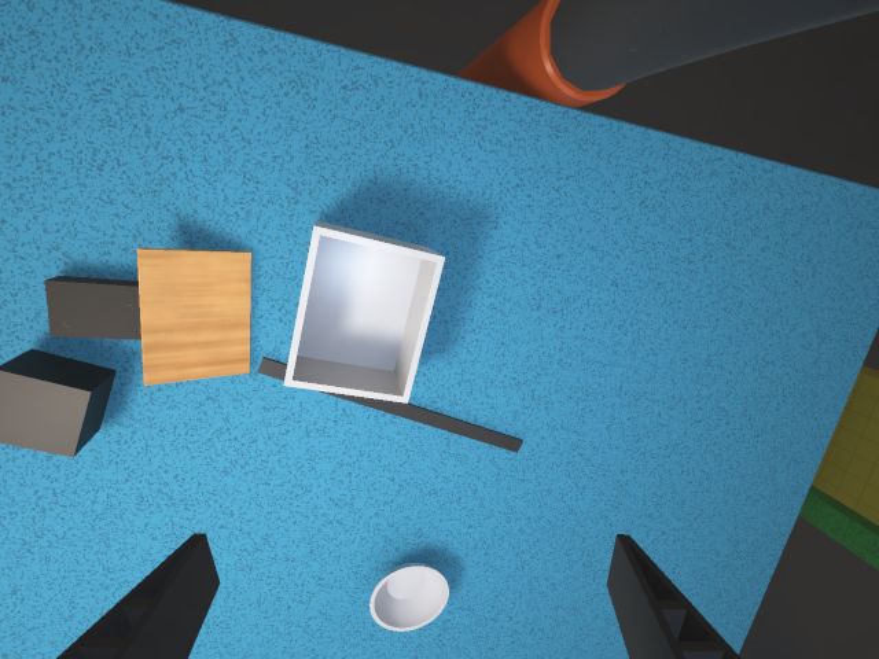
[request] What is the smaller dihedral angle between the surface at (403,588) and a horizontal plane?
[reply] 0°.
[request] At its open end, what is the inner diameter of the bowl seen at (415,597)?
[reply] 7.2 cm.
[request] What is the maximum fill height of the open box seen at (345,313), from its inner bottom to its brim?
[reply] 5.4 cm.
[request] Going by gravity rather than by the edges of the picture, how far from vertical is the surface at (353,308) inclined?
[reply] 90°.
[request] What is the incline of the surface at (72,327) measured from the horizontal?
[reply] 0°.
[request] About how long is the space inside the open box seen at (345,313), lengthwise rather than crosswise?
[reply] 10.8 cm.
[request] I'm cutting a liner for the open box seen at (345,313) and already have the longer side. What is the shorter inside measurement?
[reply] 8.5 cm.
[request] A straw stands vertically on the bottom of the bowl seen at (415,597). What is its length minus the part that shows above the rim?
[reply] 2.0 cm.
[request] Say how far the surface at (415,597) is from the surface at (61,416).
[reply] 37.0 cm.
